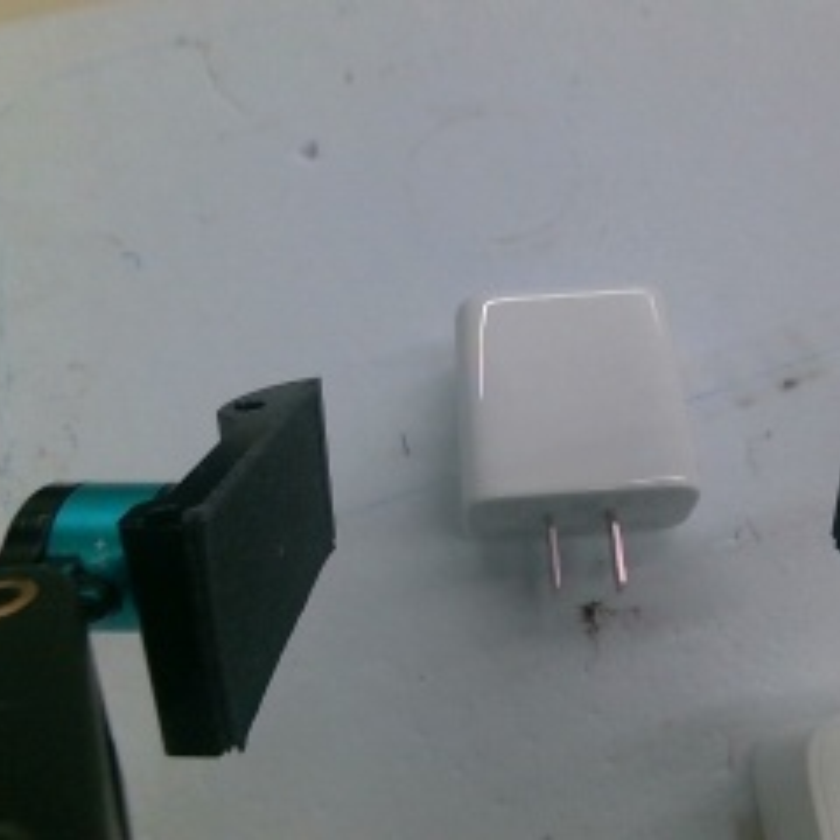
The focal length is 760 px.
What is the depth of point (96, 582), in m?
0.07
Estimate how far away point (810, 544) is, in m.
0.17
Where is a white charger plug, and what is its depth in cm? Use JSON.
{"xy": [575, 446], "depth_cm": 14.8}
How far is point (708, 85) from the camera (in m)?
0.23
